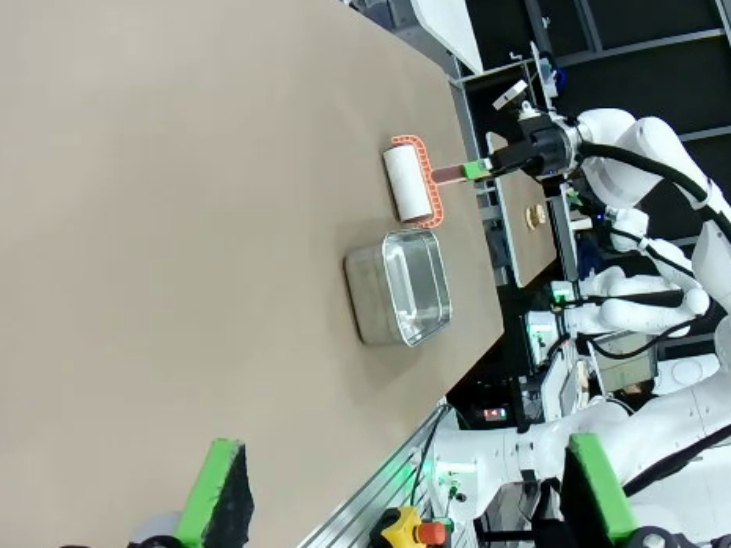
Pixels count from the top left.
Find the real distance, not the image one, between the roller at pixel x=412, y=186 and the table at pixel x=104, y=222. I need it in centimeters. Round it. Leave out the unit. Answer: 49
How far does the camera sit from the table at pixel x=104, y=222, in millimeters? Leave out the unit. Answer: 346
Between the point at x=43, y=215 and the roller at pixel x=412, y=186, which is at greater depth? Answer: roller at pixel x=412, y=186
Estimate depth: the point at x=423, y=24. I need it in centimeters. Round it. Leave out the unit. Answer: 118
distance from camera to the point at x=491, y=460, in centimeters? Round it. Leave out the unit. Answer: 103
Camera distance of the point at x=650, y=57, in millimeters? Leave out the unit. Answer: 4063
